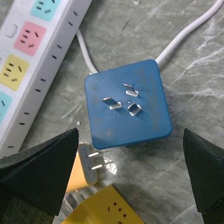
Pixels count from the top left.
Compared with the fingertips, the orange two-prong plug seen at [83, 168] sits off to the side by 44 millimetres to the left.
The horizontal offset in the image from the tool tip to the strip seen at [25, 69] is 115 millimetres to the left.
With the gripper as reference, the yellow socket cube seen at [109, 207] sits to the left.
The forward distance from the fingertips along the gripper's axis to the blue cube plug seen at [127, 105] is 8 millimetres.
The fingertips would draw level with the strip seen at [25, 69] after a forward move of 79 millimetres.
